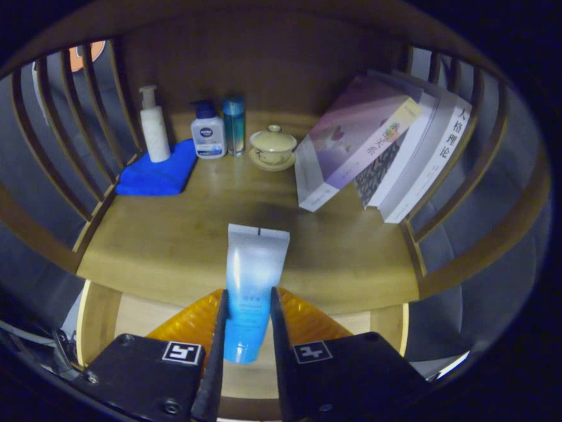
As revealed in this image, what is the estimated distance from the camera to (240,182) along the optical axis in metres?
0.345

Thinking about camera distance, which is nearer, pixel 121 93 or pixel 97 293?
pixel 97 293

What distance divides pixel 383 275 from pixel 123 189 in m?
0.456

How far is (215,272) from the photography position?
233 millimetres

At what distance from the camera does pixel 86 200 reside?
0.708 ft

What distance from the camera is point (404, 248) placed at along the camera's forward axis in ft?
0.940

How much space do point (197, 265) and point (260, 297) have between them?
5.29 inches

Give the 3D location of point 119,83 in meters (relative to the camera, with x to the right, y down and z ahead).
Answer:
(-0.281, -0.273, 0.203)

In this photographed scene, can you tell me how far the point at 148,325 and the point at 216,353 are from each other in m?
0.322

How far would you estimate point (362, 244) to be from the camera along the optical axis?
0.284 meters

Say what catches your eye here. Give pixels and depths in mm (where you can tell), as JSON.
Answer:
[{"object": "folded blue cloth", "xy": [157, 175], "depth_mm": 303}, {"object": "blue-and-white squeeze tube", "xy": [249, 283], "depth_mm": 139}, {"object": "matching slatted rail", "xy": [75, 124]}, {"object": "slatted wooden side rail", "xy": [449, 168]}, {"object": "wooden worktop", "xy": [170, 245], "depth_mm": 248}, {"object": "open light-wood drawer", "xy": [97, 321]}]

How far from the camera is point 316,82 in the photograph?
0.934 feet

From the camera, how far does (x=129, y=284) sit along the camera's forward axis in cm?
19.6

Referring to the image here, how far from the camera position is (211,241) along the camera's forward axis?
262 mm

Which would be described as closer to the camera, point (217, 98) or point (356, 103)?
point (356, 103)

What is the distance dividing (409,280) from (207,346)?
0.298m

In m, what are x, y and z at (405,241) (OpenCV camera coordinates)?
(0.214, 0.058, 0.296)
